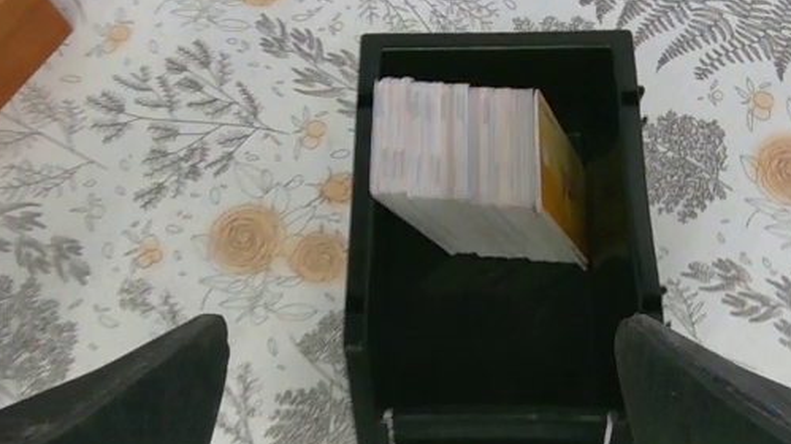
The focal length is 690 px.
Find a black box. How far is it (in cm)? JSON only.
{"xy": [476, 333], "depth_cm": 33.4}
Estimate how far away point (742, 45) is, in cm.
38.4
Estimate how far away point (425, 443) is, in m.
0.288
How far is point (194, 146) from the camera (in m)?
0.378
